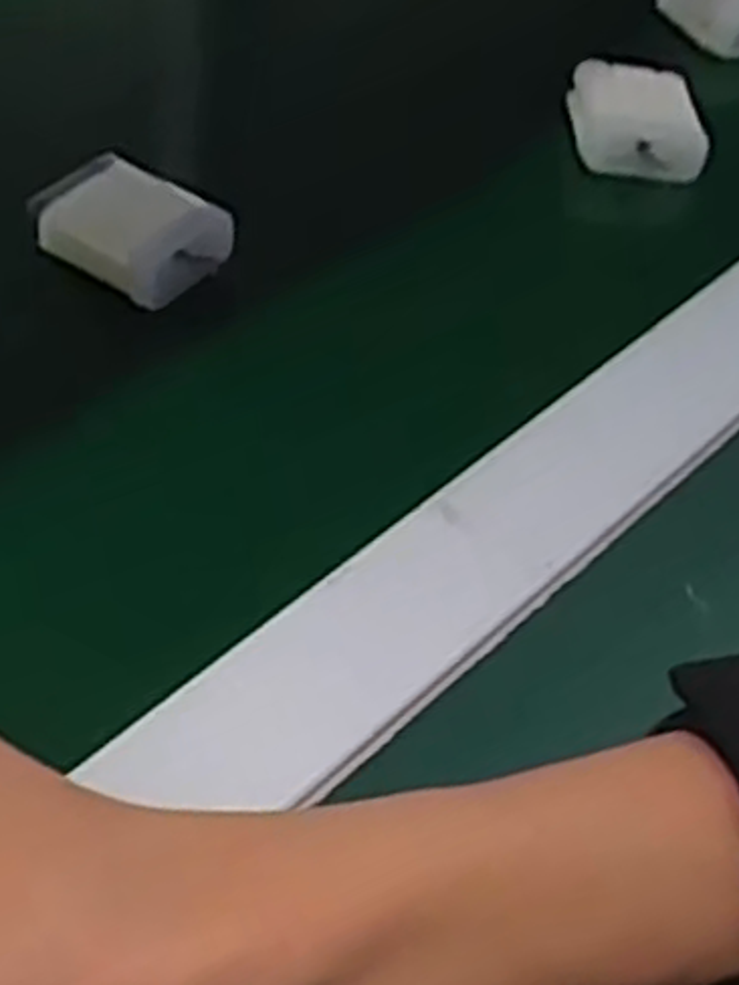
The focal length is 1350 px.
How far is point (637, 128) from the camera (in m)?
0.47
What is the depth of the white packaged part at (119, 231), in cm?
41.7
